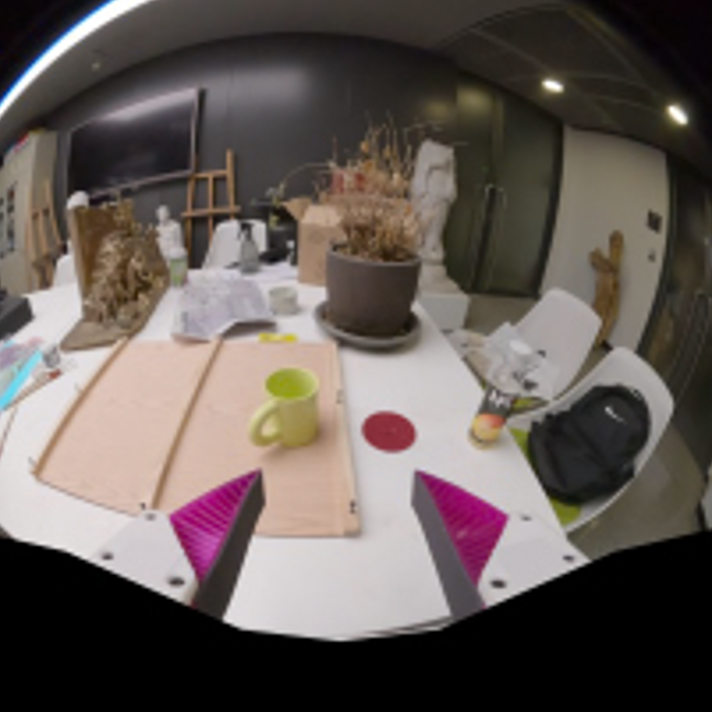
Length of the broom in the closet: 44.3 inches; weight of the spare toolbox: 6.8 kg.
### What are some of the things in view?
Mug, wooden board, potted dried plant, backpack, chairs, statue, wall screen

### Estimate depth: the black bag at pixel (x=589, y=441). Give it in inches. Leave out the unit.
26.1

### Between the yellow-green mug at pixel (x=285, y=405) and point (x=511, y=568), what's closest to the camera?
point (x=511, y=568)

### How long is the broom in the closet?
The broom in the closet is 44.3 inches long.

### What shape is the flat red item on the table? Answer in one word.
Round

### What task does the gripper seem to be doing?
It seems to be about to pick up the mug, perhaps to put it on the coaster.

